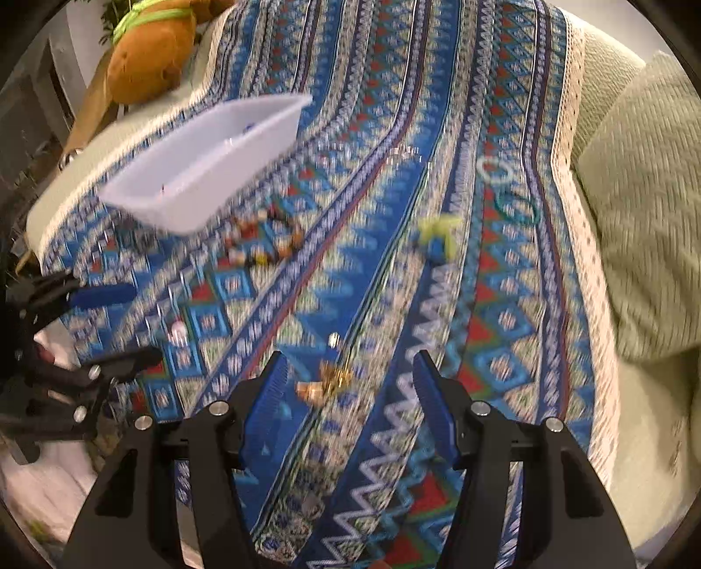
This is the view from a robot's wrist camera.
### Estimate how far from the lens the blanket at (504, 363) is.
15.2 centimetres

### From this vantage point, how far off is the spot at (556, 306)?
17.2 centimetres

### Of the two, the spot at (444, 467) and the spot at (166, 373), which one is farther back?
the spot at (166, 373)

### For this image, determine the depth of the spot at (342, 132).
36.0 centimetres

